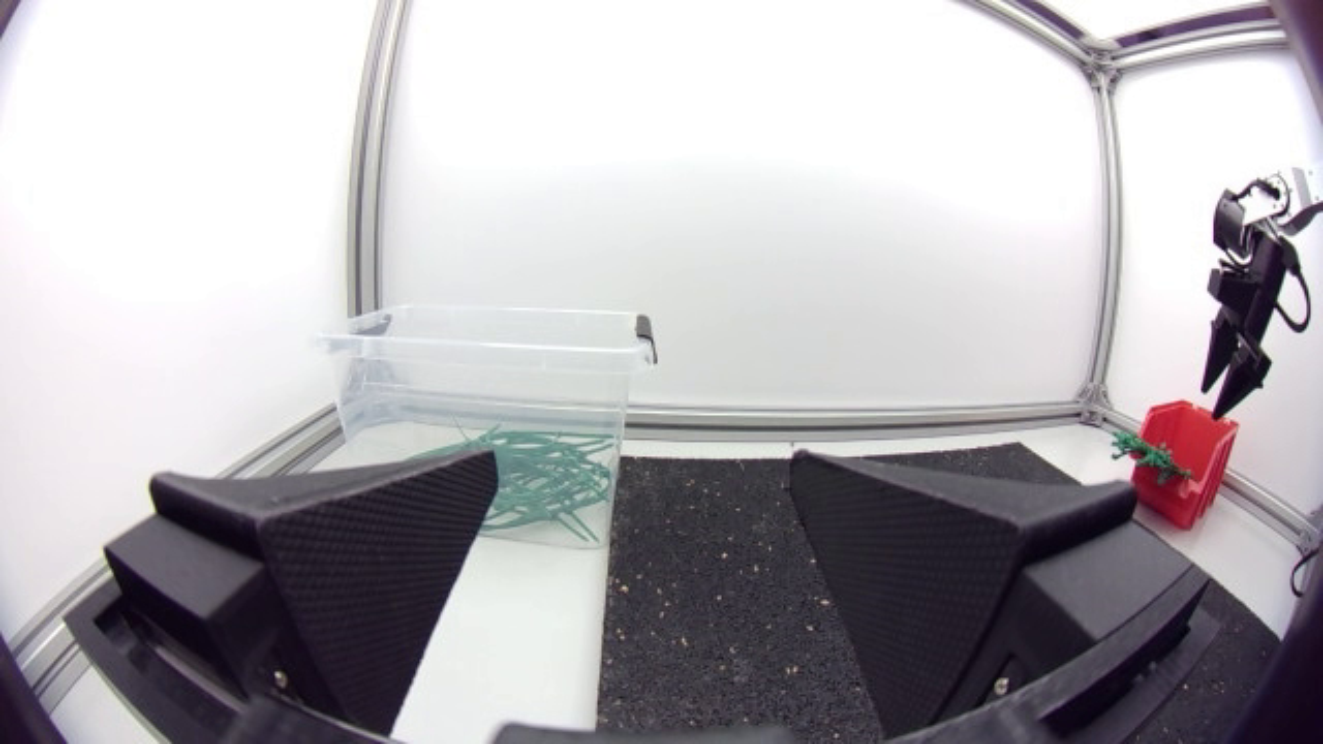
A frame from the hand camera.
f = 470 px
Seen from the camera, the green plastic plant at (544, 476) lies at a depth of 348 mm.
